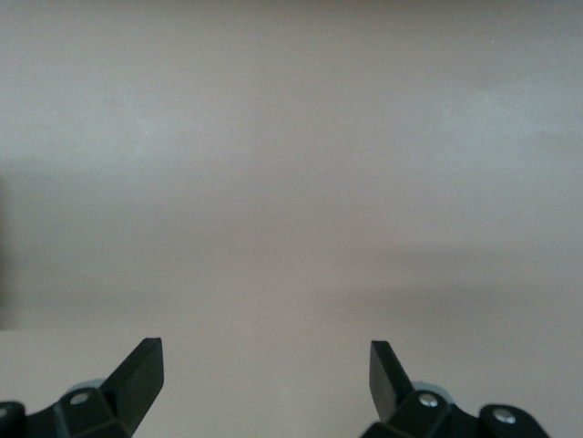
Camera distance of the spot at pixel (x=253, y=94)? 53.8cm
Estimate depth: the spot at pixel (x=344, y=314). 57.6cm
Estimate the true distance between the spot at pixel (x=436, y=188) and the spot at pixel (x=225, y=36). 40.1cm
